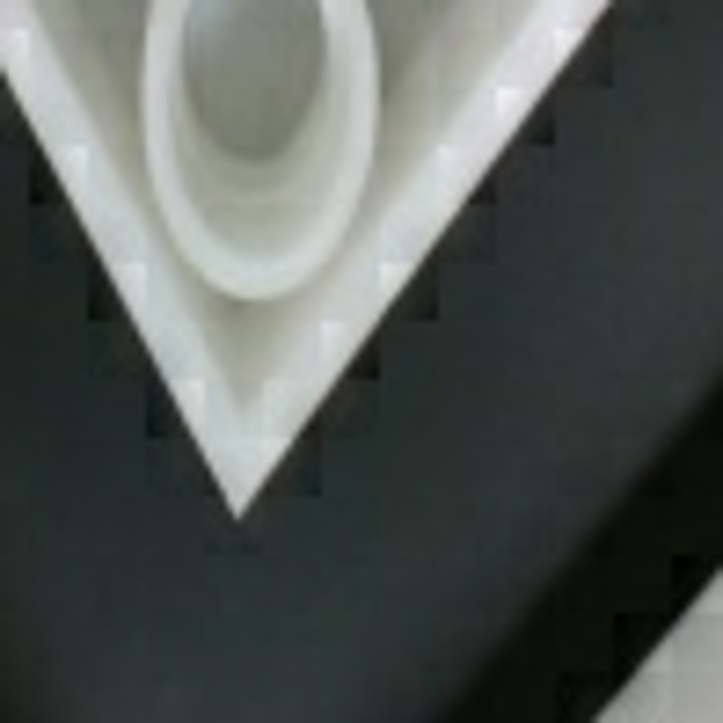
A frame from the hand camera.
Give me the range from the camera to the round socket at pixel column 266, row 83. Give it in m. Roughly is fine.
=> 0.18 m
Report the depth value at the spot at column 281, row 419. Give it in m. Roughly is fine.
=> 0.17 m
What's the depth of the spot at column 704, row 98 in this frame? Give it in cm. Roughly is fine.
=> 20 cm
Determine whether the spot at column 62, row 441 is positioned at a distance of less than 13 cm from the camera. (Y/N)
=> N
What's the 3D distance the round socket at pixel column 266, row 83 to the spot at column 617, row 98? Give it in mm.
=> 58 mm
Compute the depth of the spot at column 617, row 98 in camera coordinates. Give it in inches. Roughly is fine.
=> 8 in
